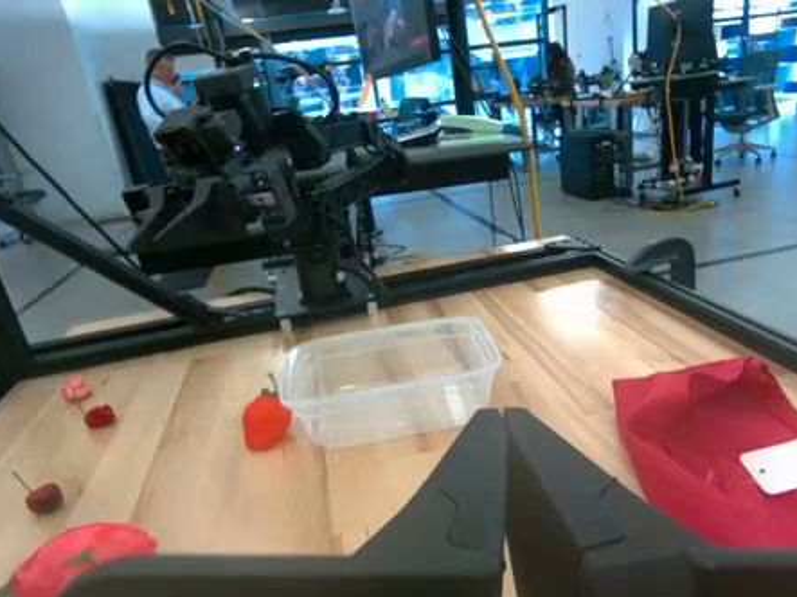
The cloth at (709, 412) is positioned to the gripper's right.
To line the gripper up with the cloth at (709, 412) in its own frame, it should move 16 cm right and 13 cm down.
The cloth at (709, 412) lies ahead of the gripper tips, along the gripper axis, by 25 cm.
